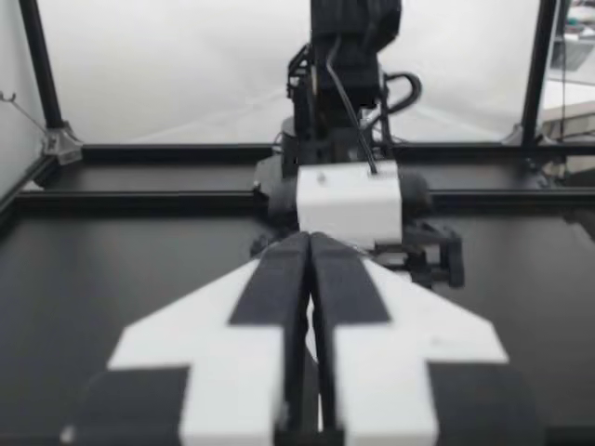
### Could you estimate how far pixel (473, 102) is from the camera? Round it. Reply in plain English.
The camera sees pixel (473, 102) at a depth of 37 inches.

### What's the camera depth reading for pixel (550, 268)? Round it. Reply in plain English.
In this image, the depth of pixel (550, 268) is roughly 25 inches.

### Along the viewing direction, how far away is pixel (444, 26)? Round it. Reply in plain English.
The camera sees pixel (444, 26) at a depth of 35 inches.

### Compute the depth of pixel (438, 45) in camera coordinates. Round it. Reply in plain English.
Relative to the camera, pixel (438, 45) sits at a depth of 35 inches.

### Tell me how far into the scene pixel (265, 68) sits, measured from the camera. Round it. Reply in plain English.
Pixel (265, 68) lies at roughly 37 inches from the camera.

